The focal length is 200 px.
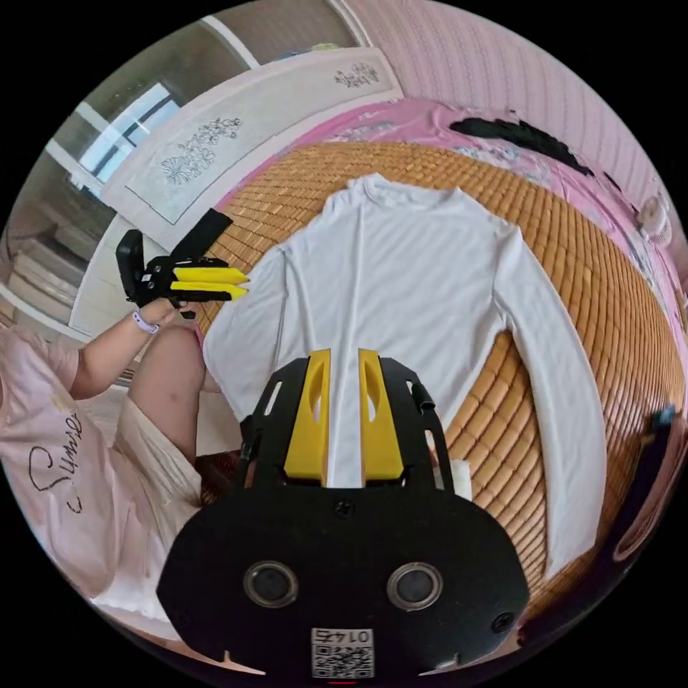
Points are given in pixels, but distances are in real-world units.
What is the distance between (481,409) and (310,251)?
15.83 inches

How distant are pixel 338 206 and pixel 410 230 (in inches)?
7.32

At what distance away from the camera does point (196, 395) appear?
1.449 feet

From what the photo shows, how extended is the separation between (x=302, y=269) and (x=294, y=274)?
0.017m

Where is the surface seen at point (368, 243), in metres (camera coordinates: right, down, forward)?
(0.044, -0.200, 0.345)

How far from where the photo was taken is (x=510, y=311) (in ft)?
0.754

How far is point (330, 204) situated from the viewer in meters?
0.397

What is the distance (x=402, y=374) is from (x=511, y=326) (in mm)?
251

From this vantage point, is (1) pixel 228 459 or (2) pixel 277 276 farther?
(1) pixel 228 459

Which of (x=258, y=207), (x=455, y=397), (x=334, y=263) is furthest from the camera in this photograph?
(x=258, y=207)

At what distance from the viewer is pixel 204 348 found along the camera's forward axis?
0.413m

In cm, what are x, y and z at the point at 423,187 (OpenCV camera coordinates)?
(18.2, -37.8, 35.5)

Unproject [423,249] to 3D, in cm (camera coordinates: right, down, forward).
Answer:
(13.8, -17.7, 31.0)

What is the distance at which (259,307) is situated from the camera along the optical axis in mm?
377

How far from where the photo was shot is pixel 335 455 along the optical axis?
0.259m

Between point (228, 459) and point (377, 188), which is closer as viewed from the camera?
point (377, 188)

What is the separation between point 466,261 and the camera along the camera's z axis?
282 mm

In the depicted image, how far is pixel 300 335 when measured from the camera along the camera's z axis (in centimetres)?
32.6

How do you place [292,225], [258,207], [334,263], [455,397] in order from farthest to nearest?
1. [258,207]
2. [292,225]
3. [334,263]
4. [455,397]

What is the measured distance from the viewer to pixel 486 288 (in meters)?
0.262

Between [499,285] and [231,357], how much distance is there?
49.7cm

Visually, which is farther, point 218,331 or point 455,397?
point 218,331

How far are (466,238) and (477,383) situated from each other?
25.6 cm
